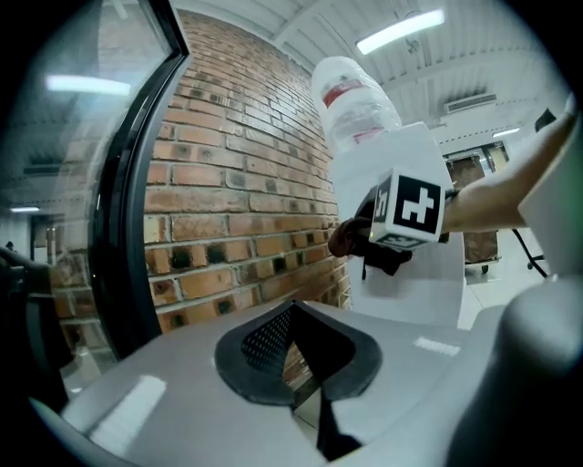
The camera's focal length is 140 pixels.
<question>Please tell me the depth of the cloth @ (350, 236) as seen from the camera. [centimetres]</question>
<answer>28.5</answer>
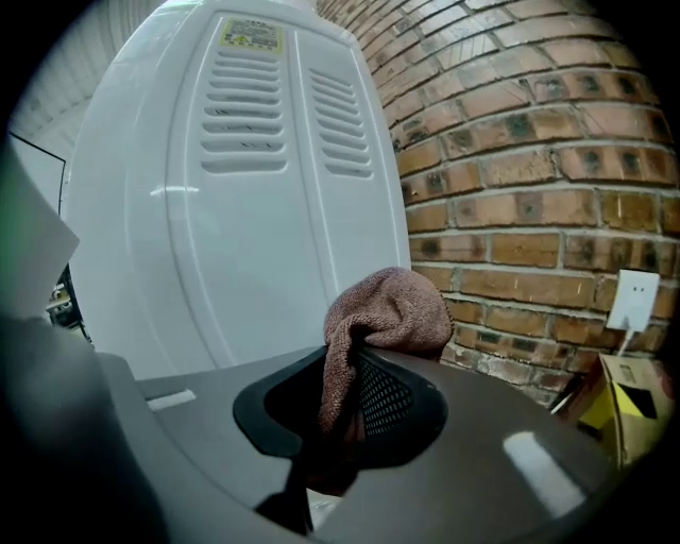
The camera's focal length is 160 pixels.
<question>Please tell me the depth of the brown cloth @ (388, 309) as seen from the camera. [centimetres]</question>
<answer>10.6</answer>
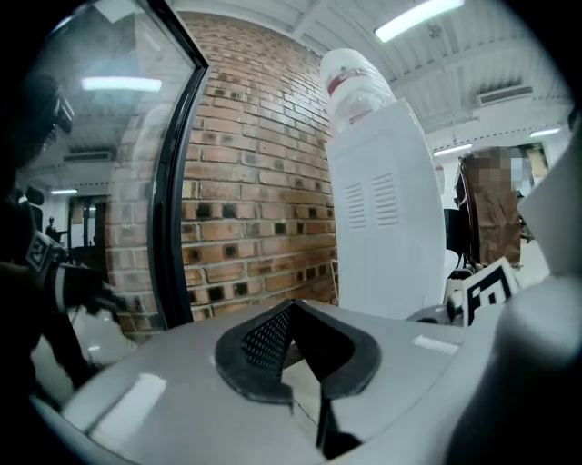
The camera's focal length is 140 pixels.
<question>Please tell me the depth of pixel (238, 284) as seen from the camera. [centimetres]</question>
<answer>38.4</answer>
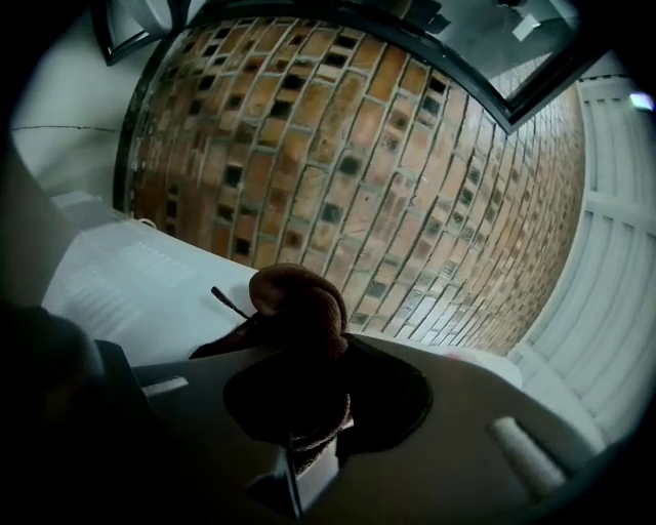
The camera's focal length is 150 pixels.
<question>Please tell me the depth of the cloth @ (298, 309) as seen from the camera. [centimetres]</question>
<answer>11.0</answer>
